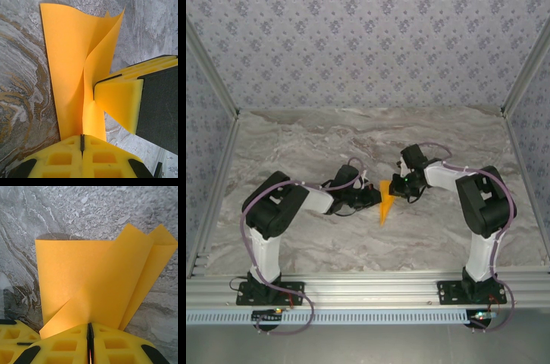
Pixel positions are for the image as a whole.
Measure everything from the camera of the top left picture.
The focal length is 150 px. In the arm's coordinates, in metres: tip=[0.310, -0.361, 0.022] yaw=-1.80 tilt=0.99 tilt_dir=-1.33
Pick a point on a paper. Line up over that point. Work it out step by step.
Paper: pixel (71, 67)
Spot straight below the gripper: (72, 140)
Offset right in the image ~ -0.003 m
Offset up in the image ~ 0.049 m
Image right, in the arm's axes = (cos(yaw), sin(yaw)) = (cos(-1.80), sin(-1.80)) = (-0.227, -0.974)
Image up, in the arm's axes = (-sin(yaw), cos(yaw)) = (0.974, -0.227)
Move = offset right * image right + offset up * image up = -0.003 * (-0.227, -0.974) + 0.049 * (0.974, -0.227) = (0.048, -0.008) m
Target = tip + move = (0.310, -0.361) + (0.048, -0.008) = (0.358, -0.369) m
Distance to move = sqrt(0.048**2 + (-0.008)**2) = 0.049 m
Lined up to begin with (within 0.02 m)? 0.049 >= 0.02, so no
